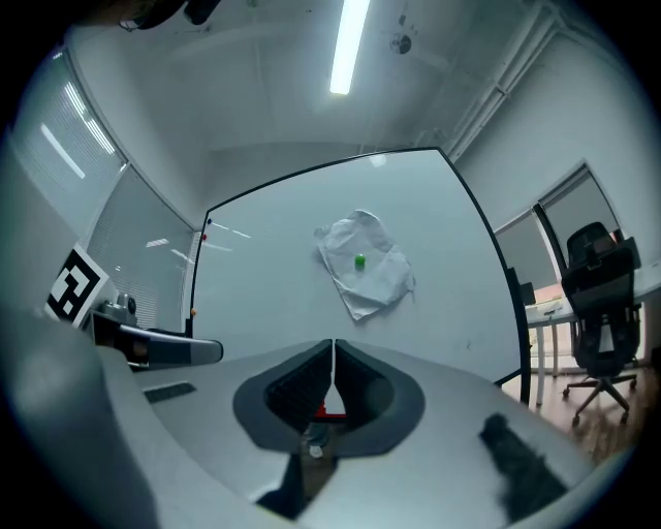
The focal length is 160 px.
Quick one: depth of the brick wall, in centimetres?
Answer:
Not in this picture.
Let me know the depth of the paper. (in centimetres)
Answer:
44.2
